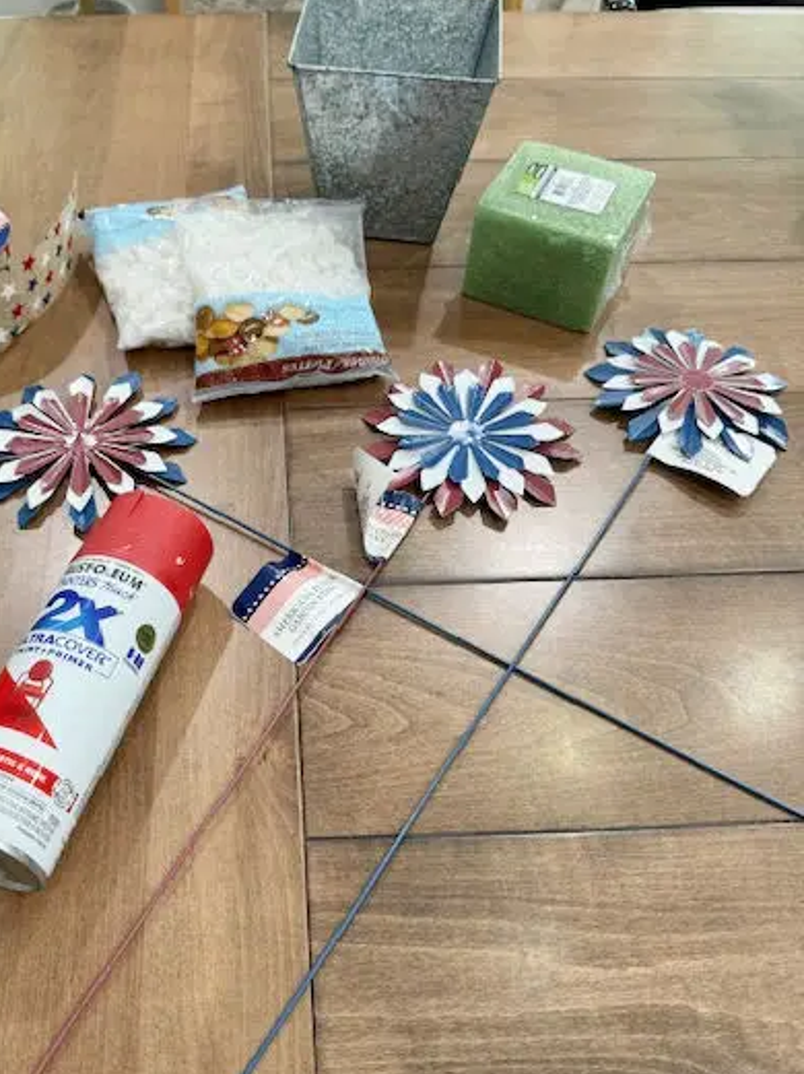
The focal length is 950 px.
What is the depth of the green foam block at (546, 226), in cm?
76.8
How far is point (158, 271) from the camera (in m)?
0.817
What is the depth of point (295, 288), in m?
0.750
